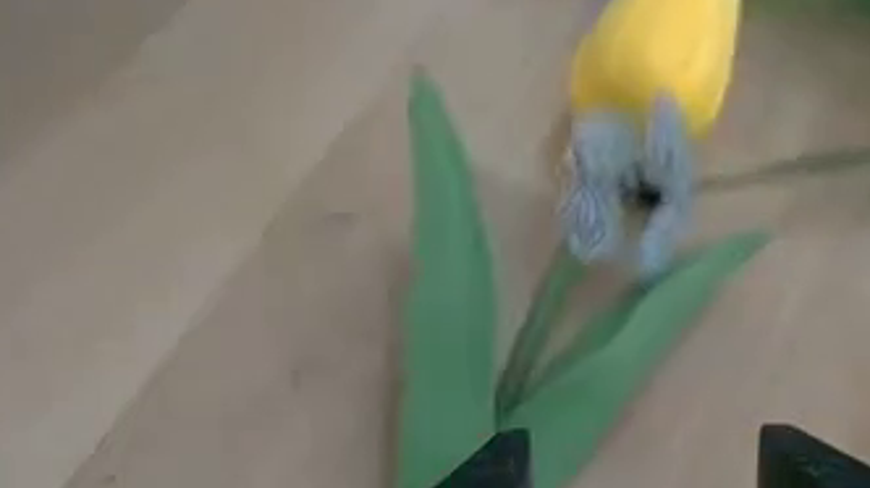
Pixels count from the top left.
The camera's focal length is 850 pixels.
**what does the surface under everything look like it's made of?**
Light wood or wood-look material

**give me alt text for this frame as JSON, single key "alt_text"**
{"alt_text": "Blurry wrist-camera view of a yellow tulip with green leaves lying on a light brown surface, with black gripper tips at the bottom edge"}

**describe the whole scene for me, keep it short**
A yellow tulip, probably artificial, with a green stem and long green leaves lies on a light brown surface, with a fuzzy grey-blue object just below the bloom. Another thin green stem comes in from the right edge, and two black gripper tips show at the bottom. The image is fairly blurry.

**Which way, and how far, should the hand shift sideways to be centered on the yellow tulip at (659, 40)? [inches]**
right by 0.3

**I need the approach-axis distance from the fingertips to the yellow tulip at (659, 40). [inches] Just the number.**
3.2

